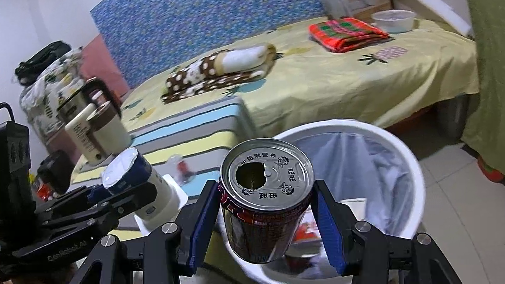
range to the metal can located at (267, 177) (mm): 111
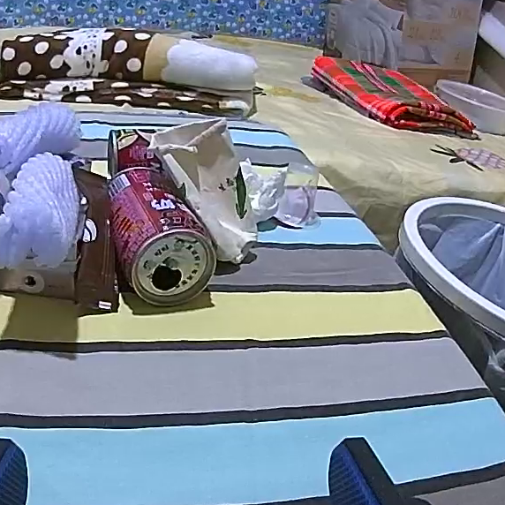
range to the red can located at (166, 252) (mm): 288
